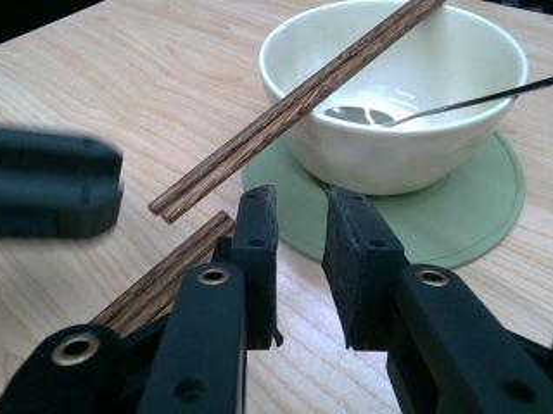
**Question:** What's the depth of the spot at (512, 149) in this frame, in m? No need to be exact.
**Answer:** 0.22 metres

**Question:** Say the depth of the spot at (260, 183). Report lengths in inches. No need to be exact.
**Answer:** 9 inches

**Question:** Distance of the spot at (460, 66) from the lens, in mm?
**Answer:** 205 millimetres

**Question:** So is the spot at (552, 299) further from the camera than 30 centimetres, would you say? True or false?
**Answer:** false

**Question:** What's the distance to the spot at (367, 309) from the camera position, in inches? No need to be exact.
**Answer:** 3 inches

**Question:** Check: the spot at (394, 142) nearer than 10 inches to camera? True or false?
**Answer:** true

